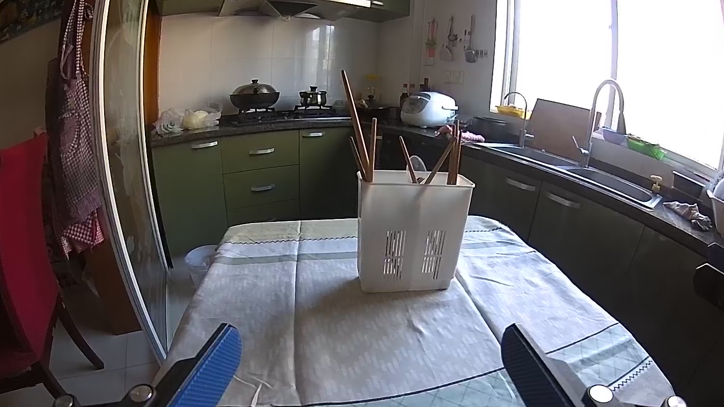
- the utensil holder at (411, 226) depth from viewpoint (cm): 39
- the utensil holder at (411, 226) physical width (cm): 14
